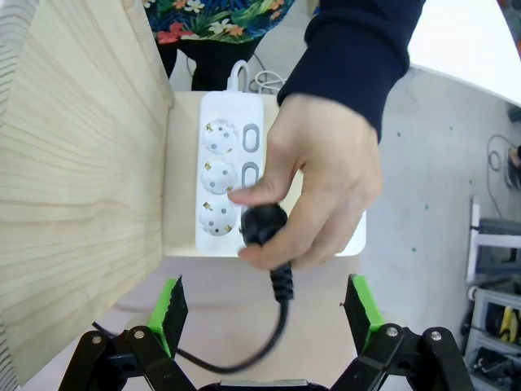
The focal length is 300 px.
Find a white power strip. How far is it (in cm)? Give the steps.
Position in the image: (230, 156)
Edge pixels: (226, 255), (233, 91)
Span in the image = √((233 - 226)² + (255 - 91)²) = 164 px
Actual span ≈ 17.8 cm
Depth = focal length · actual span / span in the image = 300 · 17.8 / 164 = 32.6 cm
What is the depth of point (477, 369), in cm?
122.0
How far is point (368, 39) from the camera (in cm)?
17.0
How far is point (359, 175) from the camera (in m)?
0.163
